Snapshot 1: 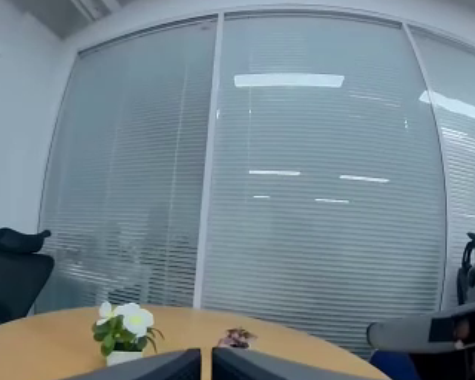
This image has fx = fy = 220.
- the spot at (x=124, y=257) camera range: 96.9 cm.
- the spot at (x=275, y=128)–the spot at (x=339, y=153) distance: 30.5 cm.
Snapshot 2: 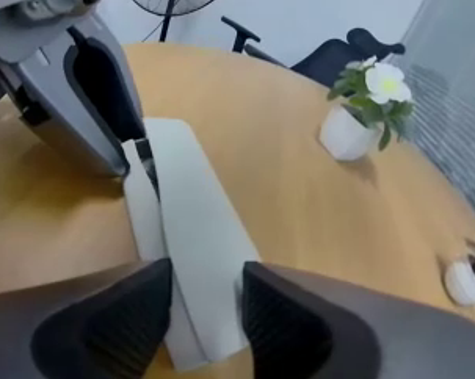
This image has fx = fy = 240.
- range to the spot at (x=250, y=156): 26.3 cm.
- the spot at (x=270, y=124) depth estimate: 33.7 cm.
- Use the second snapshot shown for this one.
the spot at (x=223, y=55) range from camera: 50.2 cm.
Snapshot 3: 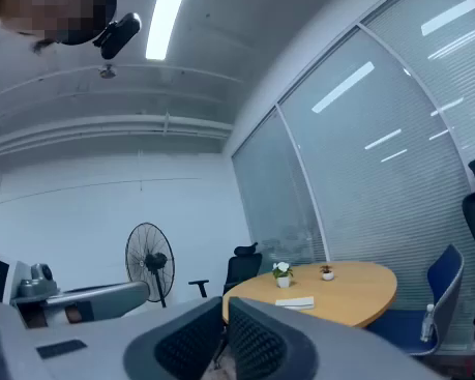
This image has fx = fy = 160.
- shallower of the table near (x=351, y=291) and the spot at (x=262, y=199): The table near (x=351, y=291).
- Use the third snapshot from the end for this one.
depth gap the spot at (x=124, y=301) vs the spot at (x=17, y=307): 33.6 cm.
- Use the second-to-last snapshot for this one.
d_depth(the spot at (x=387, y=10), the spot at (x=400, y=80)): 74.4 cm.
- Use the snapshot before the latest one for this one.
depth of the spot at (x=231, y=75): 41.8 cm.
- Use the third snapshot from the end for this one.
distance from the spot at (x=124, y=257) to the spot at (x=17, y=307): 55.4 cm.
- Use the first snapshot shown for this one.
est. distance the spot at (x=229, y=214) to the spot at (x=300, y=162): 38.7 cm.
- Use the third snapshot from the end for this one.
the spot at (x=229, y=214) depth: 96.7 cm.
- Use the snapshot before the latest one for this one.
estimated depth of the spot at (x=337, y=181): 30.7 cm.
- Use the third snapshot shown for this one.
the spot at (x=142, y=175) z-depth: 198.5 cm.
